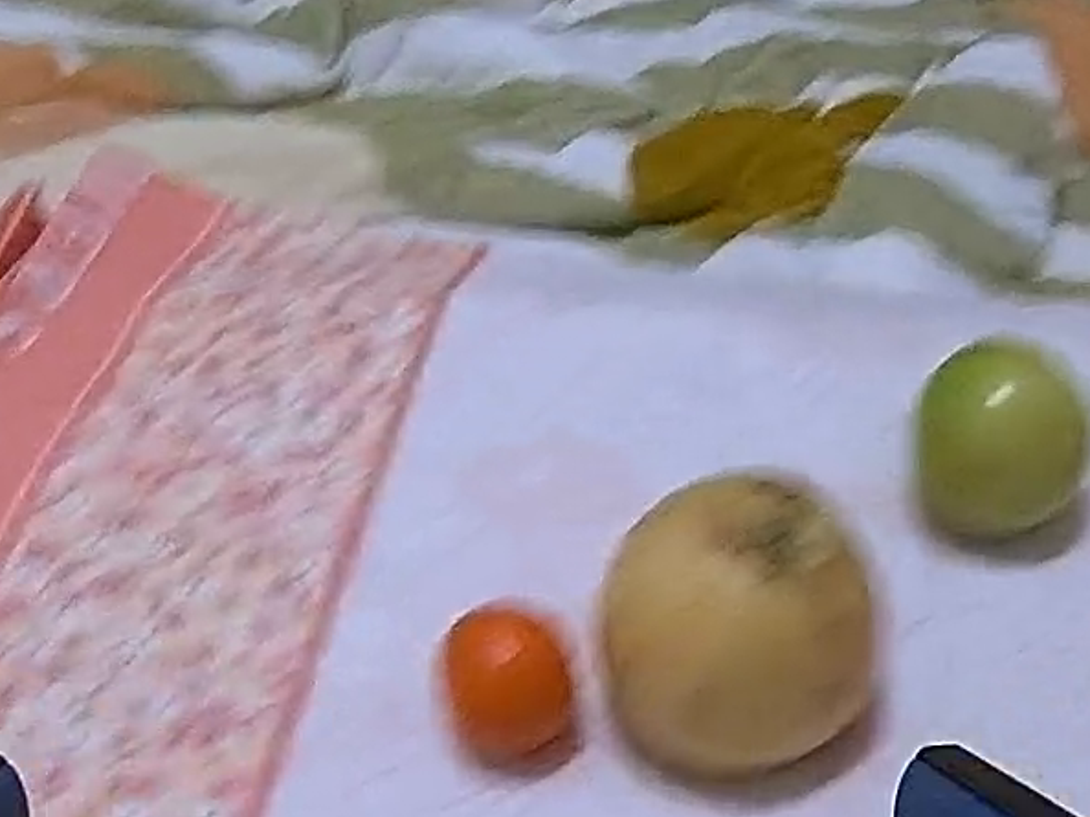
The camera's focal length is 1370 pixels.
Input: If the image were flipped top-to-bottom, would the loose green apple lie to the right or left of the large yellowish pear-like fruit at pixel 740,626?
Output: Right.
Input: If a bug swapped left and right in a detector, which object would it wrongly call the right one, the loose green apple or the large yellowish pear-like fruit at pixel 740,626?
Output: The large yellowish pear-like fruit.
